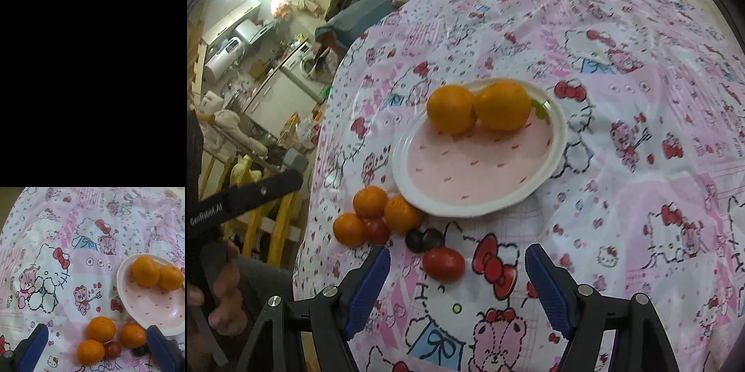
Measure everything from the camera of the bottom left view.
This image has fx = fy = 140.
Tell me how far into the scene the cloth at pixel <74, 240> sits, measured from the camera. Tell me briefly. From the lens, the cloth at pixel <74, 240> is about 29.9 centimetres away.
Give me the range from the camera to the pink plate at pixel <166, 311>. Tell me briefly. The pink plate at pixel <166, 311> sits 25.7 centimetres from the camera.
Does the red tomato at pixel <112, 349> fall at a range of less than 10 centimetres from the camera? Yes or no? no
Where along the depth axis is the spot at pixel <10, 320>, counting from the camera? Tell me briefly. The spot at pixel <10, 320> is at a depth of 19.8 centimetres.
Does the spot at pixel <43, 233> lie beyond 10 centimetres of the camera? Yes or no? yes
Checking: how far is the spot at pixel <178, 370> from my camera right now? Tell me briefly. The spot at pixel <178, 370> has a depth from the camera of 5.1 centimetres.
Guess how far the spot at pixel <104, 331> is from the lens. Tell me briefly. The spot at pixel <104, 331> sits 19.4 centimetres from the camera.
